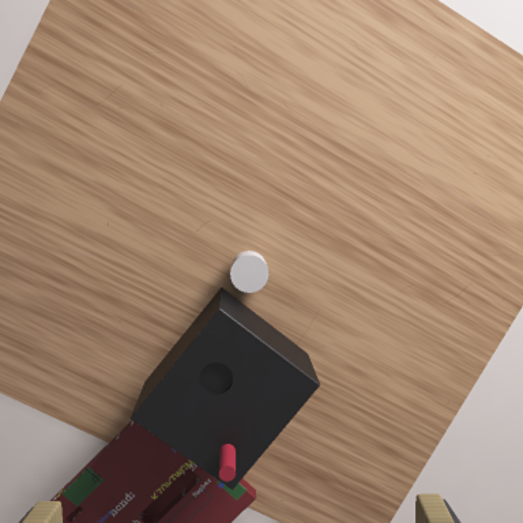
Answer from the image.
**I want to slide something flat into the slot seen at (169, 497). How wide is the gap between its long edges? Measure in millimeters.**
13

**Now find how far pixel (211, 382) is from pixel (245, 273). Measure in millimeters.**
75

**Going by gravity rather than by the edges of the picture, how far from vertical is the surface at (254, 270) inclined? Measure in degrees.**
90

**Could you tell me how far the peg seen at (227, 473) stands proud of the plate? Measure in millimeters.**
27

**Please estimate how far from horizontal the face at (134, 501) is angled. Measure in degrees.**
0

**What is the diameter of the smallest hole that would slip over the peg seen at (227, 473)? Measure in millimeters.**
9

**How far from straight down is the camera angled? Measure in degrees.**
10

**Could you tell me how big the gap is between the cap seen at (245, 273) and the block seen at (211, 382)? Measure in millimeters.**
9

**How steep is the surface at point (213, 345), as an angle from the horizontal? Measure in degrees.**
0

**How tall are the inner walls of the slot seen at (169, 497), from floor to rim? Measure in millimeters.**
11

